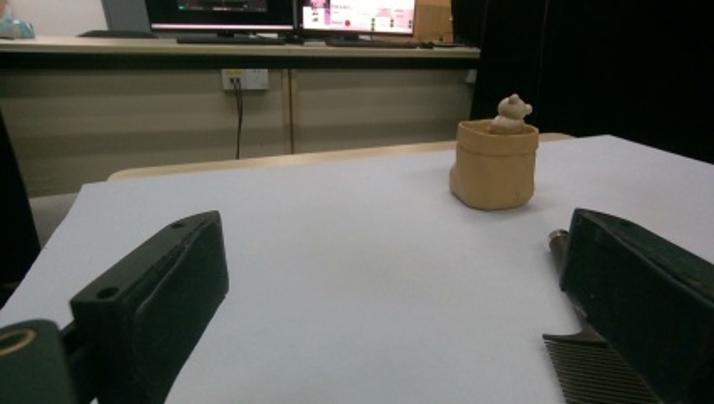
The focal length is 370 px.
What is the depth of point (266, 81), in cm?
140.3
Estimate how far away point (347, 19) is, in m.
1.735
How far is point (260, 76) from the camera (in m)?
1.379
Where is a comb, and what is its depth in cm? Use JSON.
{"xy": [590, 362], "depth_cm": 19.8}
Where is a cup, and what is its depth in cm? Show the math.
Location: (494, 162)
Opposite edges: (456, 162), (535, 168)
Apparent size = √((535 − 456)² + (168 − 162)²) = 79 px
Physical size ≈ 7.6 cm
Depth = focal length × physical size / apparent size = 370 × 7.6 / 79 = 35.6 cm
